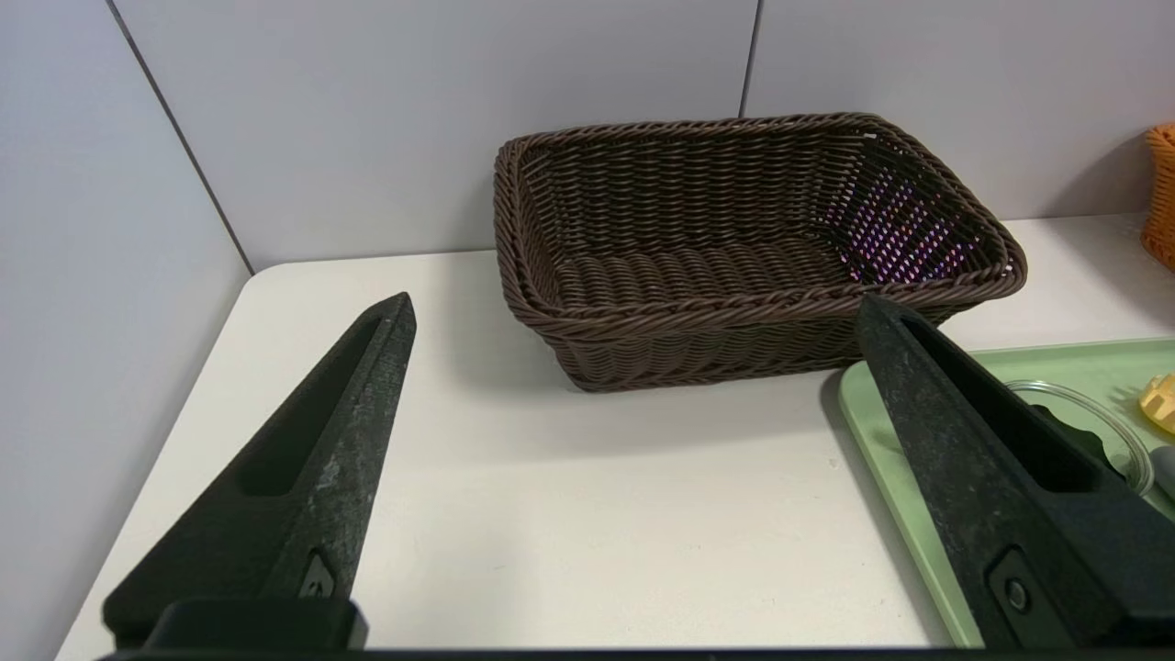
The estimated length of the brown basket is 30 cm.
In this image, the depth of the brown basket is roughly 48 cm.
